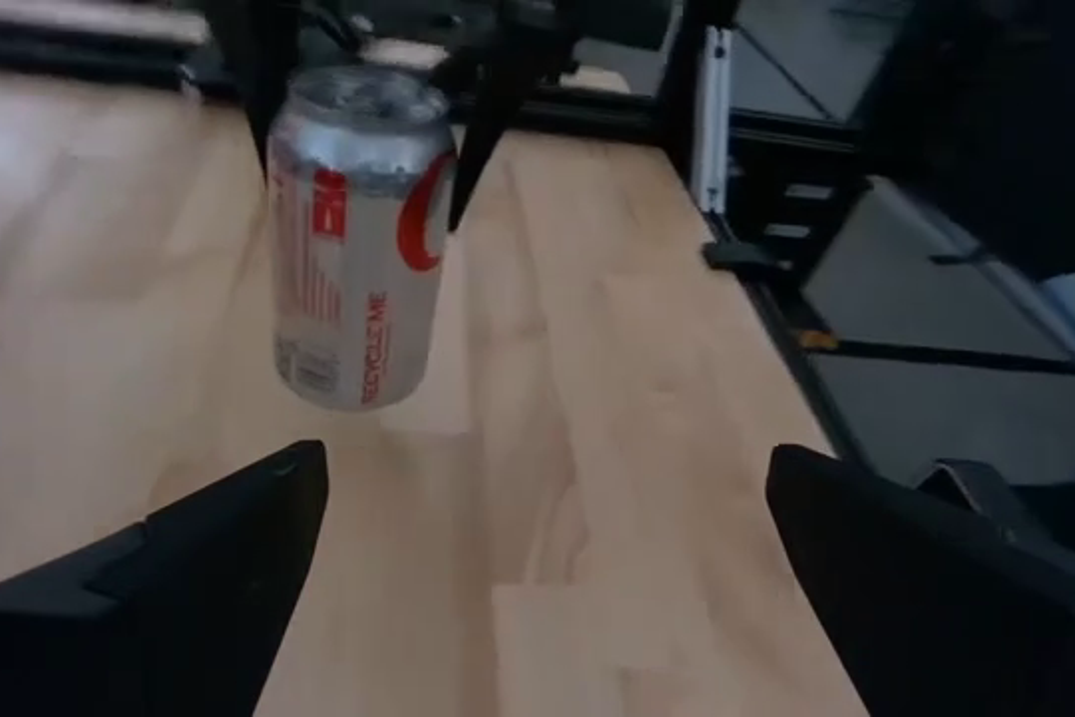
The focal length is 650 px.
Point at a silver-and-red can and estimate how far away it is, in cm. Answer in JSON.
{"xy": [361, 152], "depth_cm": 20.2}
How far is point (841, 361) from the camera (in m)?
1.876
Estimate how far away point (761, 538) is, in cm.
30.4
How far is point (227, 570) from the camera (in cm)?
7.4
